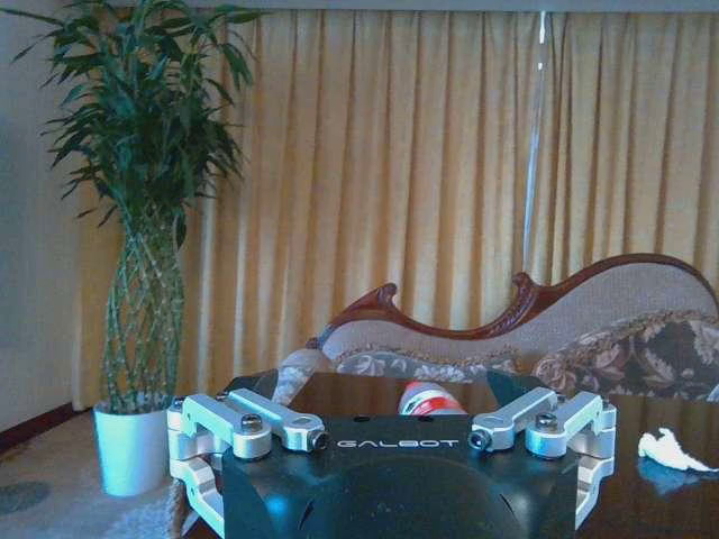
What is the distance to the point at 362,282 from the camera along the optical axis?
2.428m

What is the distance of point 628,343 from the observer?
1.570 metres

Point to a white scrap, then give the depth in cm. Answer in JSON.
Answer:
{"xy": [671, 450], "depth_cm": 45.7}

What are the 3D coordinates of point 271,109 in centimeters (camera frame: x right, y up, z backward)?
(-50.1, 91.8, -243.8)

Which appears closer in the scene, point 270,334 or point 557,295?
point 557,295

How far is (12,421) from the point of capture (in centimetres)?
213.9

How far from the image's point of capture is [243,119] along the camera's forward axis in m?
2.450

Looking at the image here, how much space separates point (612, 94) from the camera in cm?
233.0

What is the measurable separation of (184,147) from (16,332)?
131.3cm

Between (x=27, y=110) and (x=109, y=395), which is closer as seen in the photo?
(x=109, y=395)

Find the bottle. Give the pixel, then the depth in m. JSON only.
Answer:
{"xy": [433, 398], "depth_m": 0.454}

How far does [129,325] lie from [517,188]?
6.506 feet

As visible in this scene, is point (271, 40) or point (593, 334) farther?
point (271, 40)

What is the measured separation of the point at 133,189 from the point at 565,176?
2.093 m

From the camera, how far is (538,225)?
233.1 centimetres

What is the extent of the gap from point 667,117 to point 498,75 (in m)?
0.918

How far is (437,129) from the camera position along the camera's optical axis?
237.4cm

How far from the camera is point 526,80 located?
7.640 ft

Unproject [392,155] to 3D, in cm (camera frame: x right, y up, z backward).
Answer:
(16.7, 65.0, -239.7)
